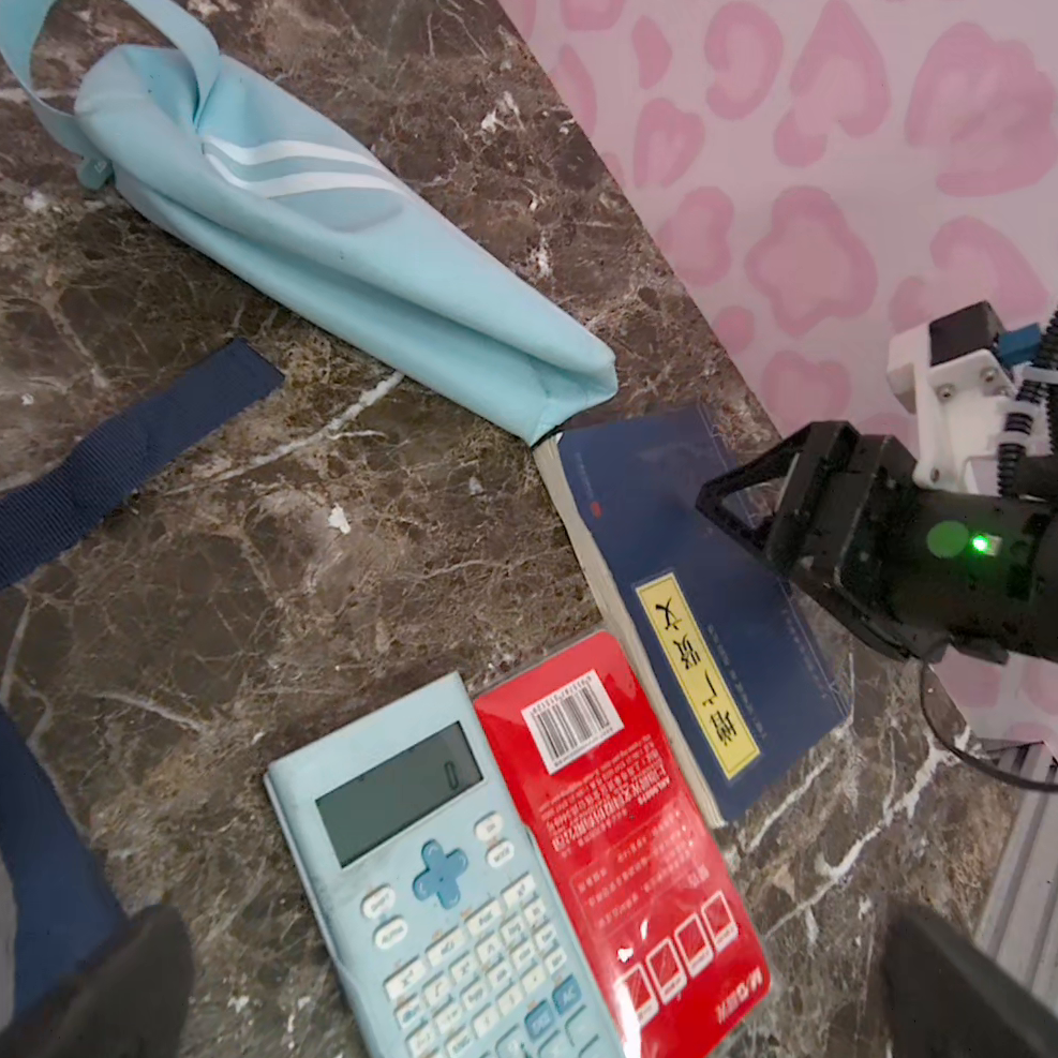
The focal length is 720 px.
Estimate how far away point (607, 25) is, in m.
0.506
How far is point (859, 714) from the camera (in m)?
0.420
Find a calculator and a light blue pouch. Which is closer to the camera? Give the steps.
Calculator: at (452, 944), depth ≈ 24.7 cm
Light blue pouch: at (460, 314), depth ≈ 29.3 cm
Compare the depths: 24.7 < 29.3
Closer: calculator
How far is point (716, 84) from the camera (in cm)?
47.7
